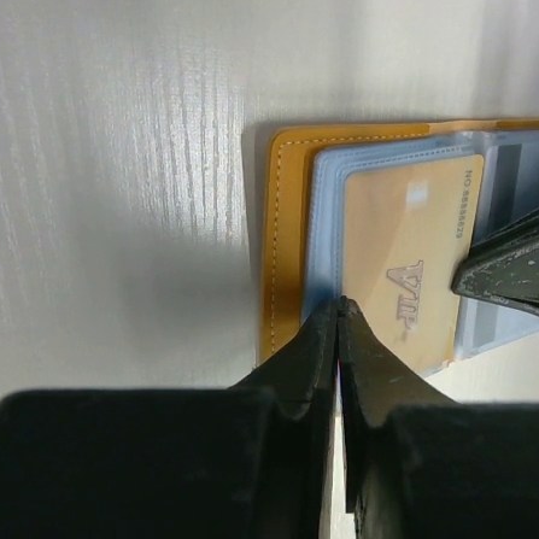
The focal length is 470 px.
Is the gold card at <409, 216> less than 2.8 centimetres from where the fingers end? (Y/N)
N
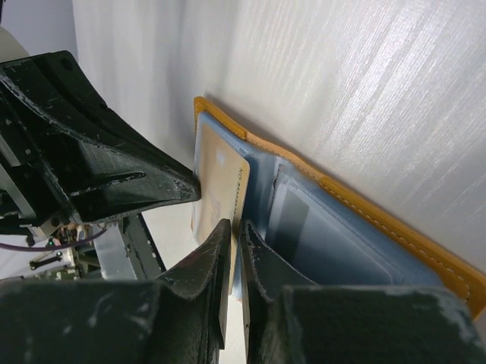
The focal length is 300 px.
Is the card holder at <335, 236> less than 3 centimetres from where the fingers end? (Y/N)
N
